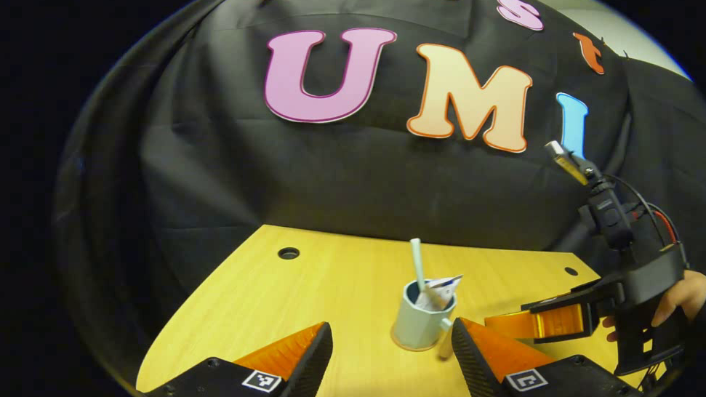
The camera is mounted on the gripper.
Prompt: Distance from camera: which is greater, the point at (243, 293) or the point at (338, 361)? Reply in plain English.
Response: It's the point at (243, 293).

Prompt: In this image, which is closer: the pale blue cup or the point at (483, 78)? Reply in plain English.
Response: Looks like the pale blue cup.

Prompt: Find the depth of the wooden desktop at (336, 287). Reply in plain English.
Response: Around 42.1 centimetres.

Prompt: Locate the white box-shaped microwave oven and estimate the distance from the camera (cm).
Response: I don't see any white box-shaped microwave oven in this image.

